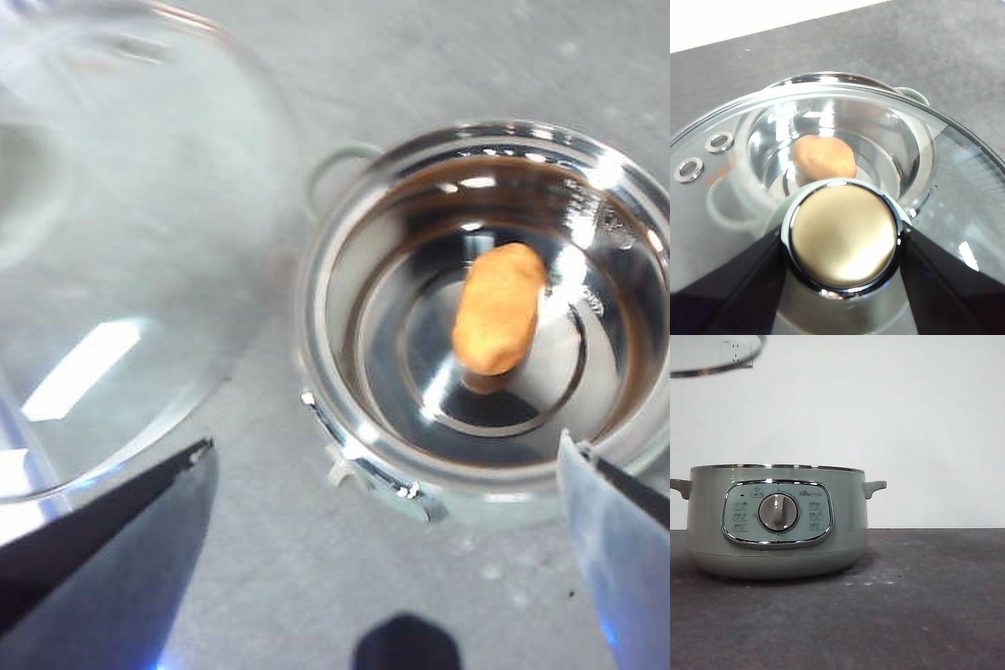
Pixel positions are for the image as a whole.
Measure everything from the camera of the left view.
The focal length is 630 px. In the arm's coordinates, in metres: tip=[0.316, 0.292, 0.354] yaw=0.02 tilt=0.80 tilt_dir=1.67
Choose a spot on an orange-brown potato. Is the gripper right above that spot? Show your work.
Orange-brown potato: at (499, 308)
Spot straight below the gripper: (434, 566)
Gap right in the image ≈ 0.045 m
Gap up in the image ≈ 0.142 m
Image right, in the arm's axes = (cos(yaw), sin(yaw)) = (cos(0.02), sin(0.02)) = (1.000, 0.020)
Image up, in the arm's axes = (-sin(yaw), cos(yaw)) = (-0.020, 1.000)
Move = gap right · image right + gap up · image up = 0.045 · (1.000, 0.020) + 0.142 · (-0.020, 1.000) = (0.042, 0.143) m
Goal = tip + move = (0.316, 0.292) + (0.042, 0.143) = (0.358, 0.435) m
Length of the move = √(0.042² + 0.143²) = 0.149 m
Lined up (within 0.02 m)? 0.149 ≥ 0.02, so no
